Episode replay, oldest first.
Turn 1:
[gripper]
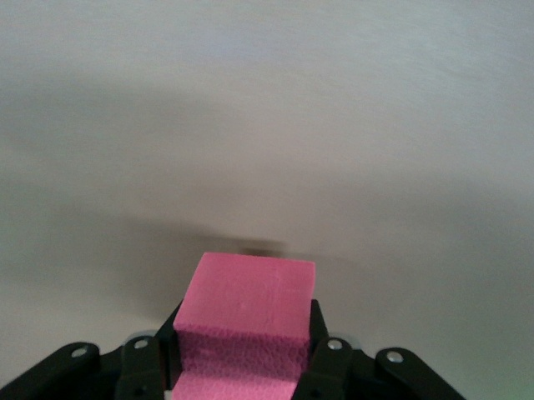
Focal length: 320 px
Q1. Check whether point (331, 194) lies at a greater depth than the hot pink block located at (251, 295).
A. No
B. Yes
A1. B

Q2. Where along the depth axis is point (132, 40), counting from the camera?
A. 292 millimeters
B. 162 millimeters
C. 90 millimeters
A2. B

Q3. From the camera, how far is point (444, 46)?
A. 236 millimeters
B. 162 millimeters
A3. B

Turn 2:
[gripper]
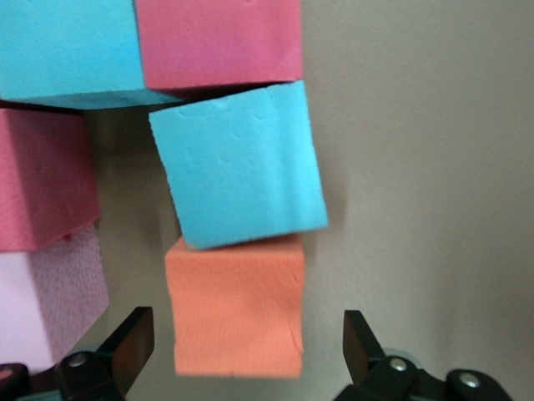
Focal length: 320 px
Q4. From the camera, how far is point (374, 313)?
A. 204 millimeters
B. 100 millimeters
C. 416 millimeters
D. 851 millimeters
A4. A

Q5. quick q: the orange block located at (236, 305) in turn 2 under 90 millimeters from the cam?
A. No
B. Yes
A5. A

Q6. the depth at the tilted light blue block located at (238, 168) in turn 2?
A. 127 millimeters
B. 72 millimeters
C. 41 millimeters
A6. A

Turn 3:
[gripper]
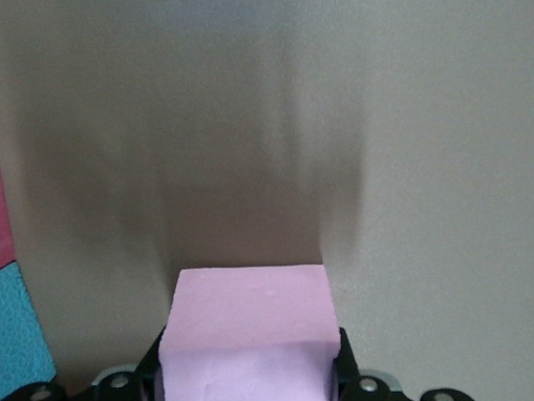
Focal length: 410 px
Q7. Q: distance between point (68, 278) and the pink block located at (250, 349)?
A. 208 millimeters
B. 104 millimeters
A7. B

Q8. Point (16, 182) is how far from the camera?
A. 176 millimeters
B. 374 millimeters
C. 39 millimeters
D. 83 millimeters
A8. A

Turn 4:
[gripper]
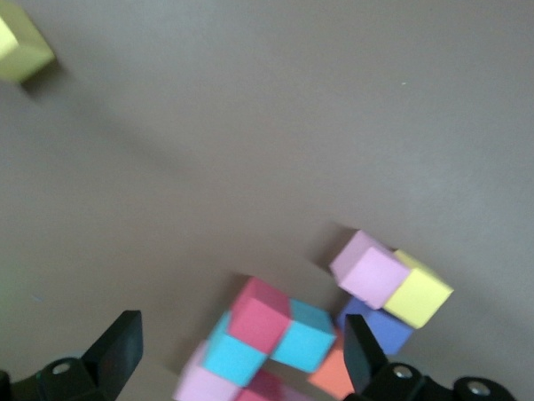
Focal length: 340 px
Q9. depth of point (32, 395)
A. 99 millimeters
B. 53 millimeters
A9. A

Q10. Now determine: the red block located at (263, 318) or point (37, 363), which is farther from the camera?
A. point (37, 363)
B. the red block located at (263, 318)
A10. A

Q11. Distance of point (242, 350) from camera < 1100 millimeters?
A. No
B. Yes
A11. B

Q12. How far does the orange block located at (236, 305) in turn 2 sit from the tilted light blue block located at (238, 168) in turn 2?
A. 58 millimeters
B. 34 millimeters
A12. A

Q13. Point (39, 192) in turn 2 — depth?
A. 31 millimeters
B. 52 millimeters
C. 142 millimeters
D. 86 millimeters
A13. C

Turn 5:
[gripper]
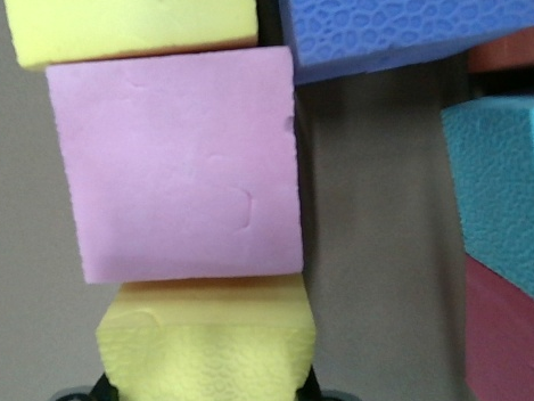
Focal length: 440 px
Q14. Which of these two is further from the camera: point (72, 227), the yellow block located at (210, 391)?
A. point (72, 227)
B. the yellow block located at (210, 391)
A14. A

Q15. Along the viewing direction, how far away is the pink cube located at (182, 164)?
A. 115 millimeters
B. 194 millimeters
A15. A

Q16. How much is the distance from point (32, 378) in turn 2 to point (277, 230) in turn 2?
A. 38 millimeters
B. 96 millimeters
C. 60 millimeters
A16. B

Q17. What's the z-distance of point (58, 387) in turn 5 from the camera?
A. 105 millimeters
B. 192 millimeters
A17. B

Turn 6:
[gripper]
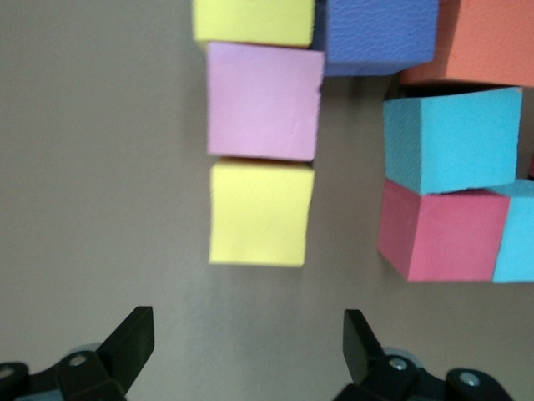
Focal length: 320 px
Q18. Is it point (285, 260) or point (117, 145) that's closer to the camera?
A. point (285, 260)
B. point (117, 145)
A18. A

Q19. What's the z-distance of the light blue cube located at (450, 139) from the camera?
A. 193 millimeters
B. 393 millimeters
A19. A

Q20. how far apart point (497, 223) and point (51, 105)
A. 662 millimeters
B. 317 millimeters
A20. B

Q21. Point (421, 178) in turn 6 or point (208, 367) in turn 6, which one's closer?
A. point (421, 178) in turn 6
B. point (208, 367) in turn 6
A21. A

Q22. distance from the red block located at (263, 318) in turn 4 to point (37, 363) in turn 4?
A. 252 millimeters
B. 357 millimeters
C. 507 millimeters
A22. B

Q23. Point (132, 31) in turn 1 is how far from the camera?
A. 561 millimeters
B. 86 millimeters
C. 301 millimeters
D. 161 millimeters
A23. D

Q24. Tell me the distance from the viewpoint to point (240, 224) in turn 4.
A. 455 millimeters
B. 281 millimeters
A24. A

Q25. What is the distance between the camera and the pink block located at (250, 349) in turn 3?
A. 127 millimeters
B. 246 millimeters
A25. A

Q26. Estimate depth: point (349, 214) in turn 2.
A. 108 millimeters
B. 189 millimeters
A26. B

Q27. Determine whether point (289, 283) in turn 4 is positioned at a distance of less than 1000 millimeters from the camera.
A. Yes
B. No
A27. A

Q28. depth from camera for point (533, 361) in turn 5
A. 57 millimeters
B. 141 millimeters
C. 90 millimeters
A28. B

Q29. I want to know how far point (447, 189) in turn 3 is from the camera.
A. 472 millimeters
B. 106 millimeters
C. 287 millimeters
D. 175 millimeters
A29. D

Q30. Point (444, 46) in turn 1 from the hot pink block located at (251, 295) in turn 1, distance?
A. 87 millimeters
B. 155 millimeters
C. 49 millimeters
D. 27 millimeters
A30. B

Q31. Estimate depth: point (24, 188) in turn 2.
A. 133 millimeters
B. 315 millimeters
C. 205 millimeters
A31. A

